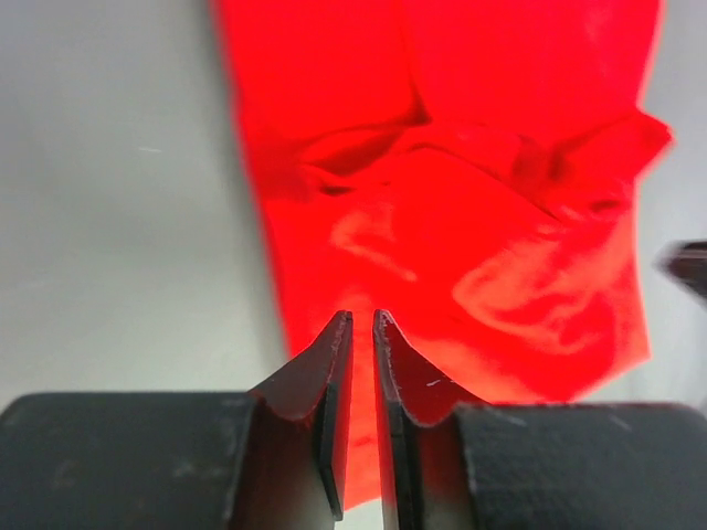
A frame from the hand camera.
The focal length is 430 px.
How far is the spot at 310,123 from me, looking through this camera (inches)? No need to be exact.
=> approx. 7in
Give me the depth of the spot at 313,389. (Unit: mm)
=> approx. 83mm
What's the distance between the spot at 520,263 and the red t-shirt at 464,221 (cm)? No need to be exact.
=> approx. 5cm
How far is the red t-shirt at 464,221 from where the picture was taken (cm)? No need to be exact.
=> approx. 21cm
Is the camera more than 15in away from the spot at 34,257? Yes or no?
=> no
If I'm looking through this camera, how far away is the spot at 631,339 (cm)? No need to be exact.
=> approx. 31cm
